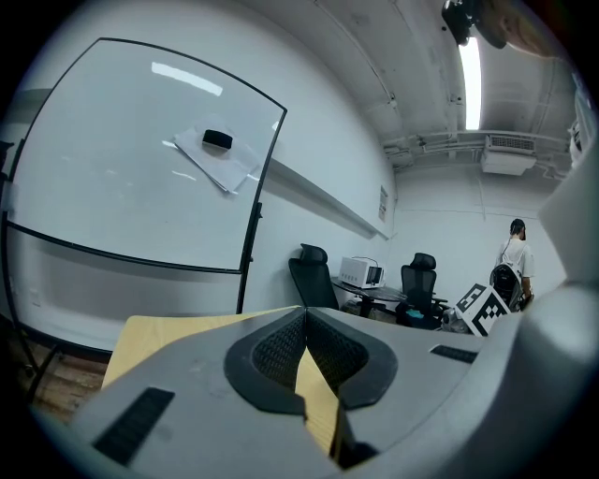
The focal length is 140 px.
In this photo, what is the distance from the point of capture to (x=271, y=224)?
0.998 meters

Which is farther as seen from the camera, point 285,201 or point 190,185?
point 285,201

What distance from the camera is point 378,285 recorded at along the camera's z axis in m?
1.272

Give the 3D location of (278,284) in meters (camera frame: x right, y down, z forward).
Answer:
(-0.183, 0.363, 1.092)

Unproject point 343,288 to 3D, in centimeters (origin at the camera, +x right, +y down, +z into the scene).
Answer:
(35.1, 40.5, 110.4)

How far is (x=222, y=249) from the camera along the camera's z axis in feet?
1.707

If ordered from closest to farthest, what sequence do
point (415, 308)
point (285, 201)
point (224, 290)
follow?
point (224, 290)
point (285, 201)
point (415, 308)

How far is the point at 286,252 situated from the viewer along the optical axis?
1112 mm

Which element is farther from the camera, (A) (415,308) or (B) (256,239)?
(A) (415,308)

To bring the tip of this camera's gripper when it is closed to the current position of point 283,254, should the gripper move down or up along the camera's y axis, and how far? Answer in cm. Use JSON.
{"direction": "down", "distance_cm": 6.6}

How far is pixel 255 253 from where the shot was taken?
931 mm

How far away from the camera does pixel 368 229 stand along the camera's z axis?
2.096m

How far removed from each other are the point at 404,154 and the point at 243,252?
3170 mm

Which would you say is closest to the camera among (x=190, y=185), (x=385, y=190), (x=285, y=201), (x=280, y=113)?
(x=190, y=185)

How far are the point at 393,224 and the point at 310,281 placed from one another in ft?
8.174

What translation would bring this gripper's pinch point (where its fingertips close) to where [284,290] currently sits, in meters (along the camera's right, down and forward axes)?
(-0.153, 0.374, 1.028)

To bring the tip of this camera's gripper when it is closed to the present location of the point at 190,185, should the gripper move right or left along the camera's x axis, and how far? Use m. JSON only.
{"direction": "left", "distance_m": 0.402}

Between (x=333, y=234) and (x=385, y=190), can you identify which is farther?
(x=385, y=190)

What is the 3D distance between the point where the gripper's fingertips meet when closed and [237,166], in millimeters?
598

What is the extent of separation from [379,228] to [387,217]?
1.718 ft

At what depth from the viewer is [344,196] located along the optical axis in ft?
4.337

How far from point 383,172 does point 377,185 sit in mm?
452

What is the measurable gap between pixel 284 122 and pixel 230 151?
0.548 metres

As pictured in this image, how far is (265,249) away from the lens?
98.0cm

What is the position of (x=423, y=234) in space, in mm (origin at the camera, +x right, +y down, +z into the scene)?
(2263, -99, 2138)

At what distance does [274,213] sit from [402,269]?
5.268 ft

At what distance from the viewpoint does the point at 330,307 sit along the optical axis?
1.057 metres
